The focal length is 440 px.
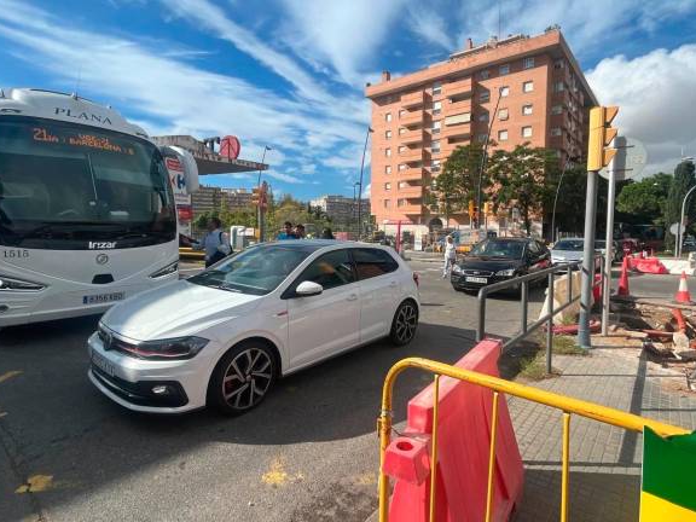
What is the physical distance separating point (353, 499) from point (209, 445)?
4.20 feet

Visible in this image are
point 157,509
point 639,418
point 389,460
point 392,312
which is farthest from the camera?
point 392,312

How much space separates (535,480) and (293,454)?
1687 mm

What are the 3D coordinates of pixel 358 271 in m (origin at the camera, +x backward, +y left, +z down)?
(-5.24, -0.13, 0.12)

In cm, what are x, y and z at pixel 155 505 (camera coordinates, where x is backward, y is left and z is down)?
(-270, 118, 150)

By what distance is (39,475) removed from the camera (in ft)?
9.79

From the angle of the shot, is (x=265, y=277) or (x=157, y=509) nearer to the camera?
(x=157, y=509)

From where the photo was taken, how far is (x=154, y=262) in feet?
21.4

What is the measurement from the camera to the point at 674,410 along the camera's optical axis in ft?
12.8

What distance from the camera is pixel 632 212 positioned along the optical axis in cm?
6063

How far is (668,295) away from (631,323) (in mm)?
4610

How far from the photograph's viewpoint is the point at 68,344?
19.0ft

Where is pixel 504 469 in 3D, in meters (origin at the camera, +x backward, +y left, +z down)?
(-2.48, -0.89, 1.18)

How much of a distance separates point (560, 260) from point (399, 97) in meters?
54.2

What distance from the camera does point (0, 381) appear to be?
459 centimetres

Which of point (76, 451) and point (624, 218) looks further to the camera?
point (624, 218)

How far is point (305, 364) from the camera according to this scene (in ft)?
14.6

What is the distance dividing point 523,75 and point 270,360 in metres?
57.6

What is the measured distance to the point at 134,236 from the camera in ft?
20.8

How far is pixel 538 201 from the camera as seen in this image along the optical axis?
42.2 m

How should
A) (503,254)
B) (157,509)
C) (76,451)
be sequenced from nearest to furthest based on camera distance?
(157,509), (76,451), (503,254)

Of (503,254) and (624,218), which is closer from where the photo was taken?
(503,254)

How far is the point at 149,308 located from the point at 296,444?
5.98 feet
